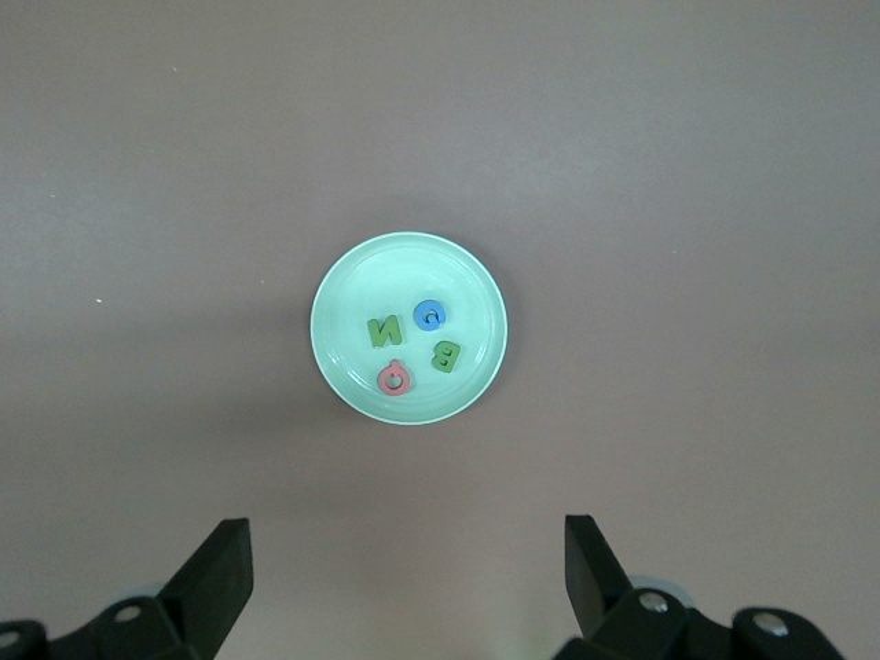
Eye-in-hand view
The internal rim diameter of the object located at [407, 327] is 187mm.
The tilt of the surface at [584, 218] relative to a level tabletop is 0°.
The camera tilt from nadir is 11°.
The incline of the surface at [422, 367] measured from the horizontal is 2°.
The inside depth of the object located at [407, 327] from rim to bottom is 19mm.
